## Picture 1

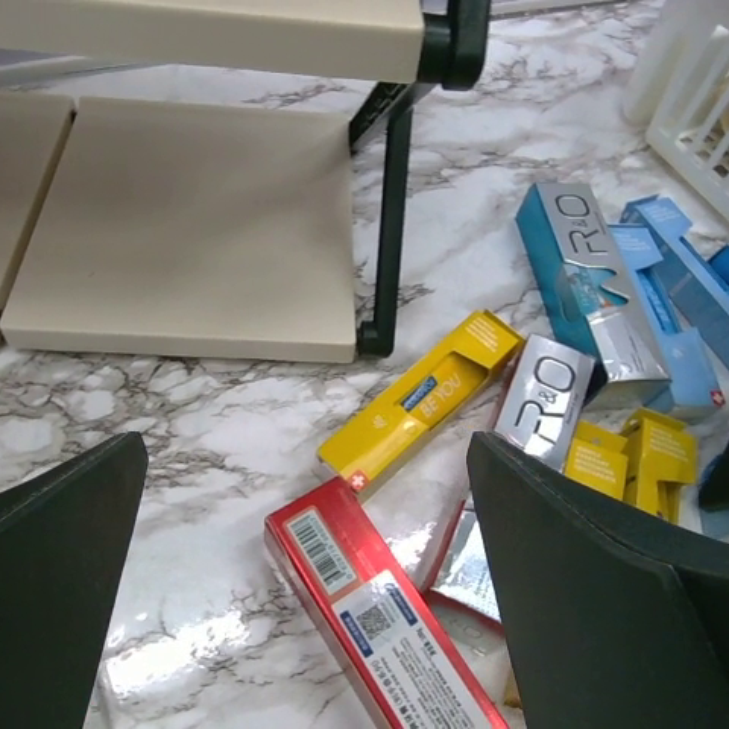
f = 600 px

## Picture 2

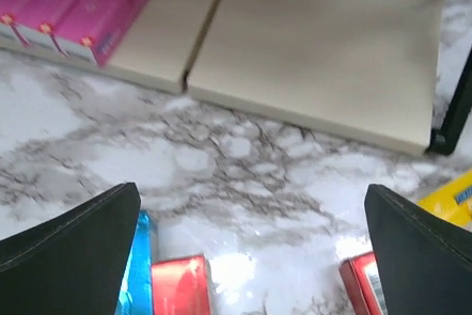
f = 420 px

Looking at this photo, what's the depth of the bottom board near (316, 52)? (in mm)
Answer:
~411 millimetres.
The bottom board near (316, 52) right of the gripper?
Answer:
Yes.
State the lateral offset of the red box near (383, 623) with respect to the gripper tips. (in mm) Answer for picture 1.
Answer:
Right by 35 millimetres.
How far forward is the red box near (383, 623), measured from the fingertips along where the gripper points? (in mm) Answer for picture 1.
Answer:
~12 millimetres.
